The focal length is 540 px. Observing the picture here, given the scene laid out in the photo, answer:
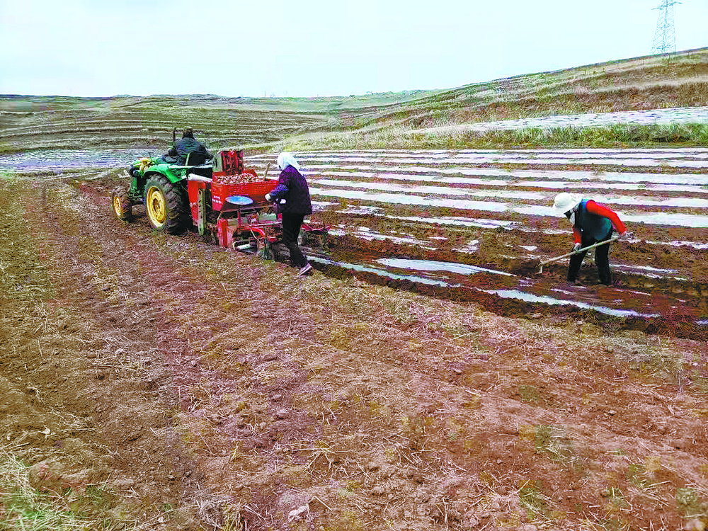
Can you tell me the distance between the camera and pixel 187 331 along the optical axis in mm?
4816

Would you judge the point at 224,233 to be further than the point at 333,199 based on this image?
No

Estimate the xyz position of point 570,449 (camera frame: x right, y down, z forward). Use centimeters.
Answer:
(122, 104, 303)

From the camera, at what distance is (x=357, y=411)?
348cm

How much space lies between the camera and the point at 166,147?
26516 millimetres

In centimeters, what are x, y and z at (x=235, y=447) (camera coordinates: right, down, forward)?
(-70, 108, 317)

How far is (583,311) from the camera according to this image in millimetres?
5219

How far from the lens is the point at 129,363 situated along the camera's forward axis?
4184mm

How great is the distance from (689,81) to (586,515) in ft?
69.3

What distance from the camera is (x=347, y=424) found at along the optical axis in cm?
335

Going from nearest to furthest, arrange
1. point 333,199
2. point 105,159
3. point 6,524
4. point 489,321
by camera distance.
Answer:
point 6,524 < point 489,321 < point 333,199 < point 105,159

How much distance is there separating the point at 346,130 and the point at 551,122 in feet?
38.8

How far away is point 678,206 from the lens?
25.8ft

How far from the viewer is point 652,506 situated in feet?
8.55

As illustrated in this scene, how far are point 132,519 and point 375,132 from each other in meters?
21.1

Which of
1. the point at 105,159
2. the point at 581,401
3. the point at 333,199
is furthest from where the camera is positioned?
the point at 105,159

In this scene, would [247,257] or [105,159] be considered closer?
[247,257]

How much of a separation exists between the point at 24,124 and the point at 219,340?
1547 inches

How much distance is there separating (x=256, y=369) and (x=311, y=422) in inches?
33.6

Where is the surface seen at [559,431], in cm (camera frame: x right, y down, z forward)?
(123, 99, 321)

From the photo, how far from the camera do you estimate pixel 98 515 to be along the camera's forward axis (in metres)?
2.63

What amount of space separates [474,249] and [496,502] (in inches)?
191

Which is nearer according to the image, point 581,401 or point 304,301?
point 581,401
